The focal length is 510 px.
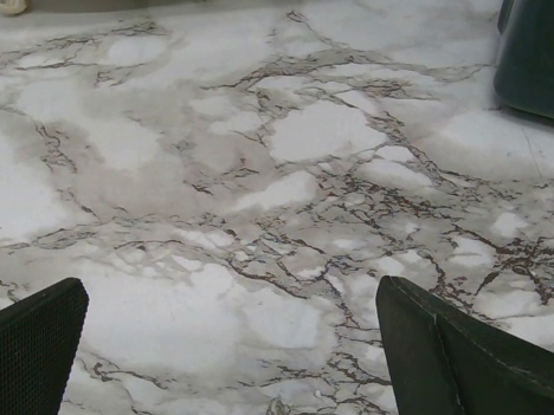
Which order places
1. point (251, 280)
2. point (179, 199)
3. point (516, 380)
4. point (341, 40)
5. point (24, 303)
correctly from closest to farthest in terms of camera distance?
point (516, 380) → point (24, 303) → point (251, 280) → point (179, 199) → point (341, 40)

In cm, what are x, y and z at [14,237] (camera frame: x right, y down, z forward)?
(-12.1, 1.4, 23.1)

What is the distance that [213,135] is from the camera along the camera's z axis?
0.265m

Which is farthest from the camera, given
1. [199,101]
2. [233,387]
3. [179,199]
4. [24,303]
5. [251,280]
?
[199,101]

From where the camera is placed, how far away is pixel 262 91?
0.927 feet

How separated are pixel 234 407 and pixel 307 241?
7.8cm

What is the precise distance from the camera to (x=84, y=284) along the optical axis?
0.714 ft

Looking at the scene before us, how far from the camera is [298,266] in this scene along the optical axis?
222mm

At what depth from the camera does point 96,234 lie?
232 millimetres

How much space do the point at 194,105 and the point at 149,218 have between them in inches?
2.90

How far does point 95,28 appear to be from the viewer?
315 millimetres

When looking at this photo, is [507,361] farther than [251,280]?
No

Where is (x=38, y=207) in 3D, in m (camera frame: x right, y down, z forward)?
(-0.114, 0.000, 0.240)

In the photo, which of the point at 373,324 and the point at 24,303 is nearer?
the point at 24,303

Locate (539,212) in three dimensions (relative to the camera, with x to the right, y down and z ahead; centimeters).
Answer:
(11.9, 0.2, 23.7)

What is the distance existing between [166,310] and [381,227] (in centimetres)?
10.1

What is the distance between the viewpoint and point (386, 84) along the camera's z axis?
285 mm

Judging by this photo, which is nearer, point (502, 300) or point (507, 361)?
point (507, 361)

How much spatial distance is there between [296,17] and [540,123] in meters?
0.151

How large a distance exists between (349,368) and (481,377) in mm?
116

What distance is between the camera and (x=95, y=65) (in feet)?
0.971

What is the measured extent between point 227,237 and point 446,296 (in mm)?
97

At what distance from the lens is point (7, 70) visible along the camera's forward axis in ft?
0.969
